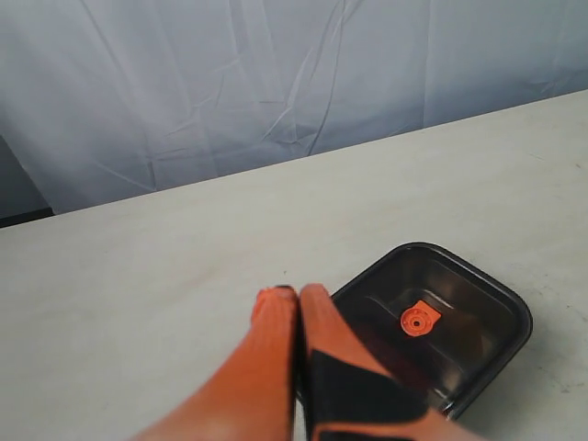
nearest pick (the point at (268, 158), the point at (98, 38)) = the point at (98, 38)
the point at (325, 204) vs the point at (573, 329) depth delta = 188 mm
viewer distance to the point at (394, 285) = 501 mm
